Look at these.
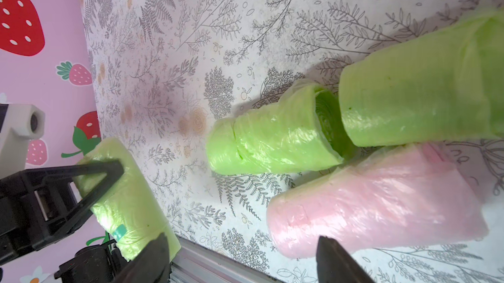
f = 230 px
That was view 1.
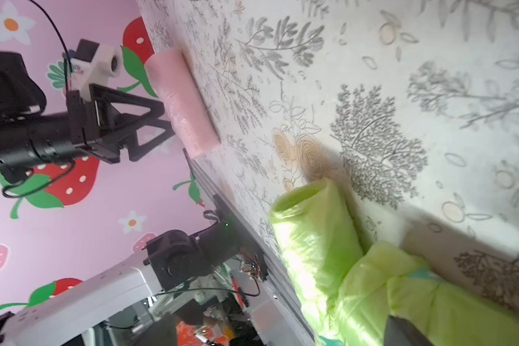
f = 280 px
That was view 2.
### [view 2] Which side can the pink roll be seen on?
Left.

